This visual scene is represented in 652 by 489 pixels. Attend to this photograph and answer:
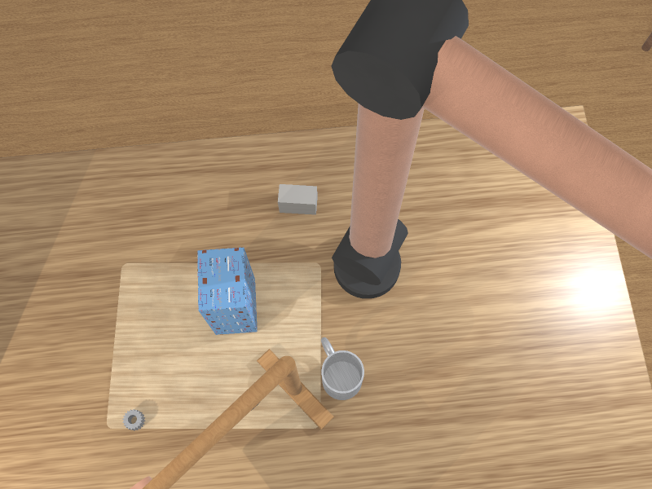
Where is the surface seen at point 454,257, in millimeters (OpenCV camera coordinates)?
(233, 23, 1310)

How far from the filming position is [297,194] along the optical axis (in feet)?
4.259

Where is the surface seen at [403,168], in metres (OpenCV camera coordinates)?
(0.091, -0.089, 0.844)

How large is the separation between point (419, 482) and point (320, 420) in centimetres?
18.9

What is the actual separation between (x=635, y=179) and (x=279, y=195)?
0.736 metres

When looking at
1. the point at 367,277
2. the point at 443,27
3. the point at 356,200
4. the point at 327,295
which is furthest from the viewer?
the point at 327,295

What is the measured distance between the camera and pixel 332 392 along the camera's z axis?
1.165m

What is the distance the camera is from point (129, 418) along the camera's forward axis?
1.208m

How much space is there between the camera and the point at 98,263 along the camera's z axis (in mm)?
1311

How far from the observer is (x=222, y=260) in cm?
112.3

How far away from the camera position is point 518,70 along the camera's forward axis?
2.455 m

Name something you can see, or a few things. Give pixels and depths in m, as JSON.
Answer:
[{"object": "block", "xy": [297, 199], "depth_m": 1.295}, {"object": "mug", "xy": [341, 372], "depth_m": 1.239}]

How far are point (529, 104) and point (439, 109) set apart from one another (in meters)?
0.079

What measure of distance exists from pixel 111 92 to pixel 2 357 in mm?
1388

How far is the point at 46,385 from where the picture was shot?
48.81 inches

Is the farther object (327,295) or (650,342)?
(650,342)

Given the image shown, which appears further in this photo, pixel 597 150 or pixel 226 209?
pixel 226 209

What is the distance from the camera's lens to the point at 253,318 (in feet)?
3.939
